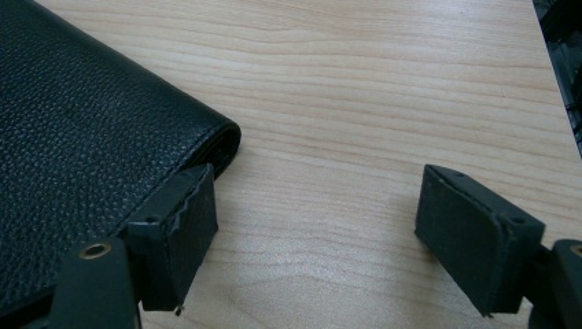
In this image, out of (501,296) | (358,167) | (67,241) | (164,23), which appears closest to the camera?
(501,296)

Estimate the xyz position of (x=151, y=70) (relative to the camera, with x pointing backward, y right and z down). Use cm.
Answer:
(-14.2, -6.6, -4.5)

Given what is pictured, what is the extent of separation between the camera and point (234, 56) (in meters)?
0.146

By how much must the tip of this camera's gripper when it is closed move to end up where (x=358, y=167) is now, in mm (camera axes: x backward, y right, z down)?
(-2, 17, -5)

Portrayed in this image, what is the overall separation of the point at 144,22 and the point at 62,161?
0.327ft

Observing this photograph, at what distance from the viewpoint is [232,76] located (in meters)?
0.139

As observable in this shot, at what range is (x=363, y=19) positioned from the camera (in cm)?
15.9

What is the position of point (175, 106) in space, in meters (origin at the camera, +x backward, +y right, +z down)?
(-0.105, -0.041, -0.021)

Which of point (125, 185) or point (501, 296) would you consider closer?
point (501, 296)

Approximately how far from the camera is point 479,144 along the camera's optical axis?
118 mm

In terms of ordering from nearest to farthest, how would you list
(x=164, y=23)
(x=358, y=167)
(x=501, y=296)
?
(x=501, y=296) → (x=358, y=167) → (x=164, y=23)

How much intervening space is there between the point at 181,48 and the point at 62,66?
0.171ft

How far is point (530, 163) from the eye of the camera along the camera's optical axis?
0.374 feet

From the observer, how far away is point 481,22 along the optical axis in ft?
0.513

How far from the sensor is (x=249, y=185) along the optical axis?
0.111 m

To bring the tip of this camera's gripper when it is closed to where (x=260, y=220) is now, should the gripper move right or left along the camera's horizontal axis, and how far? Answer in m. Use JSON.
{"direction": "left", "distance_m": 0.019}

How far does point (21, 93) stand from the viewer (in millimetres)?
109

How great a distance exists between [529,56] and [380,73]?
0.242ft

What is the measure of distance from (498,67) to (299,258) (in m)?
0.129

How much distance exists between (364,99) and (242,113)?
5.4 centimetres

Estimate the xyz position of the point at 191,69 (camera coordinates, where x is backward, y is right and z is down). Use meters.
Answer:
(-0.142, -0.047, -0.045)

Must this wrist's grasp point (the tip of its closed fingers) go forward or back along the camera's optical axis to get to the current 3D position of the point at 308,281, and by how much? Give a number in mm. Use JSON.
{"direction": "back", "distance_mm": 19}

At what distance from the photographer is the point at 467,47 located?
0.482 ft

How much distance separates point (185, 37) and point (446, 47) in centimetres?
13.2

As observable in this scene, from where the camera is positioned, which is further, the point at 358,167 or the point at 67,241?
the point at 358,167

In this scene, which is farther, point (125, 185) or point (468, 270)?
point (125, 185)

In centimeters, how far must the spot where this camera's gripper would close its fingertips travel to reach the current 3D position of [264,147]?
2.4
